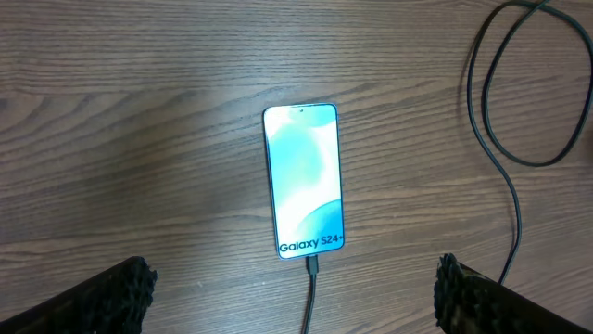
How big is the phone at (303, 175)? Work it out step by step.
True size: about 15.7 cm
Endpoints: (299, 105), (309, 254)
Size in pixels = sqrt((309 - 299)^2 + (254 - 105)^2) = 149 px
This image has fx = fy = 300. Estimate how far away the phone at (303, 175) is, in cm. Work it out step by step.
Depth = focal length * true size / size in pixels = 300 * 15.7 / 149 = 31.6 cm
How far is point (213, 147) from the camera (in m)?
0.291
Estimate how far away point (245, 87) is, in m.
0.290
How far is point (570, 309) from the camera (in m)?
0.460
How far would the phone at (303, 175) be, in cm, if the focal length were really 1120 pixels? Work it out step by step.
Depth = focal length * true size / size in pixels = 1120 * 15.7 / 149 = 118.0 cm
